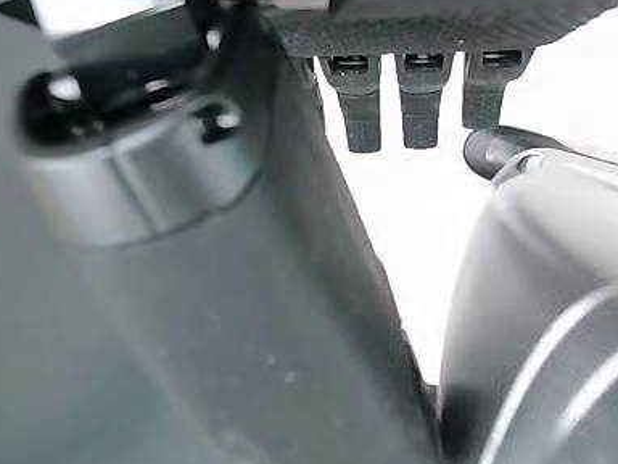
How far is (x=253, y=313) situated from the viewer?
7.3 cm

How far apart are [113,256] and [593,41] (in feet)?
1.85

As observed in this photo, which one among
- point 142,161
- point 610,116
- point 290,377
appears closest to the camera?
point 142,161

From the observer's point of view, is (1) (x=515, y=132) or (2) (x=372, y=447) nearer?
(2) (x=372, y=447)

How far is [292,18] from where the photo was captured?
0.230ft

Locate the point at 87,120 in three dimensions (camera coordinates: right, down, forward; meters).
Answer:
(-0.028, -0.014, 0.064)

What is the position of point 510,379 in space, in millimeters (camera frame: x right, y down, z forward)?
(37, 27, 87)

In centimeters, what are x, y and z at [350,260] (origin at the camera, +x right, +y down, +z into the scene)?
(0.7, 0.4, 8.0)

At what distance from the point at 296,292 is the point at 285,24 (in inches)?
1.61

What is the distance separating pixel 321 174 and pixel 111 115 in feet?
0.09

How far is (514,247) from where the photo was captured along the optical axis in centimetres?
10.5

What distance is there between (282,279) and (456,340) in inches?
2.16

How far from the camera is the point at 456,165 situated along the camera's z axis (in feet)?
1.83

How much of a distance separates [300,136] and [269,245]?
0.63 inches

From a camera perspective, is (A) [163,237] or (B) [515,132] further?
(B) [515,132]

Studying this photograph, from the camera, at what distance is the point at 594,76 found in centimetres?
48.3

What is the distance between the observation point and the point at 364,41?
0.276 feet

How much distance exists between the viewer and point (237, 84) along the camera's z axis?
0.198 ft

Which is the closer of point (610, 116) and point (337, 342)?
point (337, 342)

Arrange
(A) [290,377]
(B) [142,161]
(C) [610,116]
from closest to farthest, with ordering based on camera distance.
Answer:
(B) [142,161]
(A) [290,377]
(C) [610,116]

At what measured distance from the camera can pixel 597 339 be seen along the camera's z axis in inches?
2.91

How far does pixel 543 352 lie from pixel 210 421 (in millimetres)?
57

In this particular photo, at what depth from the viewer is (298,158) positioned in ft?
0.22
